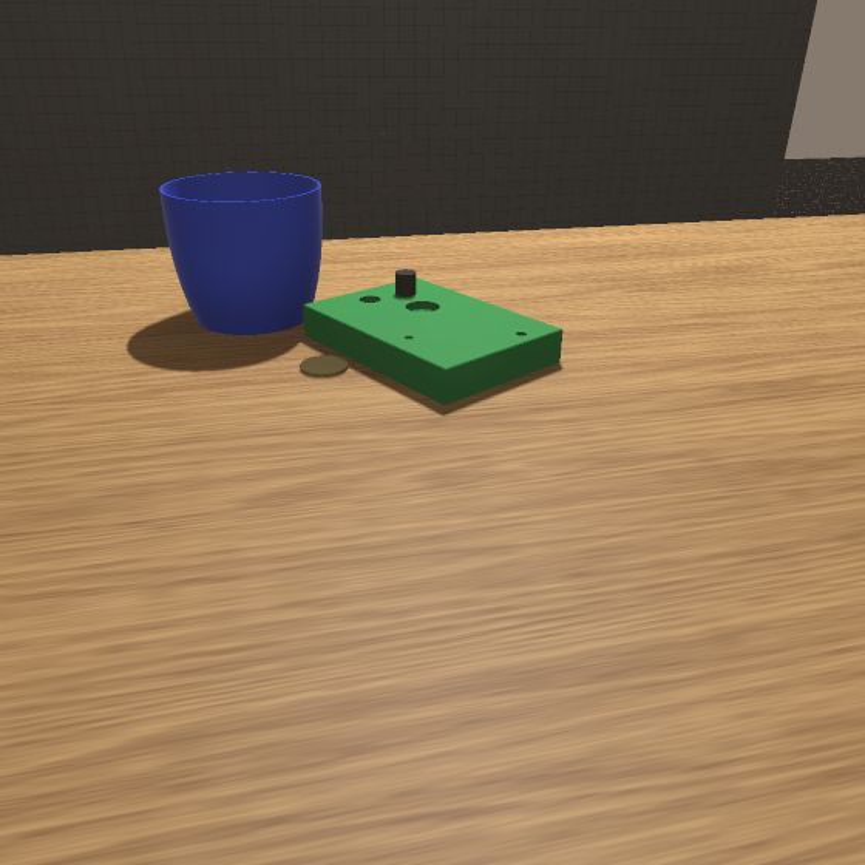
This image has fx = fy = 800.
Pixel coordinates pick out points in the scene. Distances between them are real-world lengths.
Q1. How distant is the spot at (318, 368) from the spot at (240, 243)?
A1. 7.6 centimeters

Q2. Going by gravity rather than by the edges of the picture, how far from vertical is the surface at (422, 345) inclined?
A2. 90 deg

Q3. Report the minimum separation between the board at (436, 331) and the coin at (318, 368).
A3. 0.5 centimeters

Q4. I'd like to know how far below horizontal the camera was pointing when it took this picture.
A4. 28 deg

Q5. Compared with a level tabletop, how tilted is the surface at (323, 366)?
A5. 2 deg

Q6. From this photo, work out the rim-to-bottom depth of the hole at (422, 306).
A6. 0.4 centimeters

